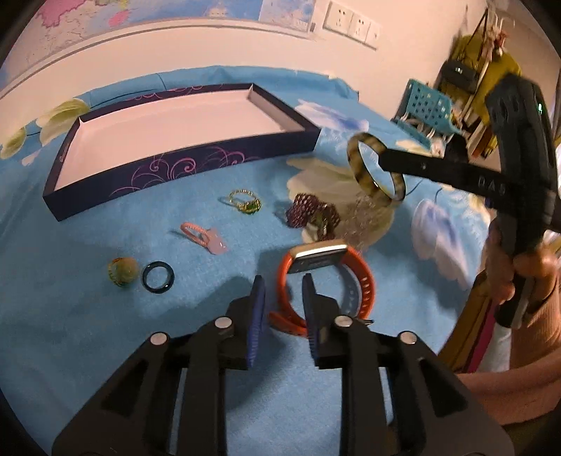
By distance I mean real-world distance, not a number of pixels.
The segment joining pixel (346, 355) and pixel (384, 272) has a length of 118 mm.
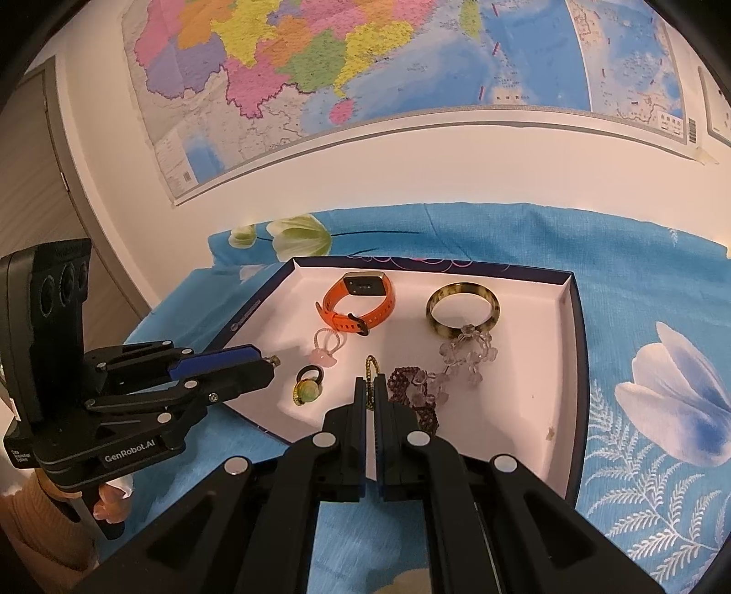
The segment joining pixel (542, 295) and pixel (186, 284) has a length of 556 mm.
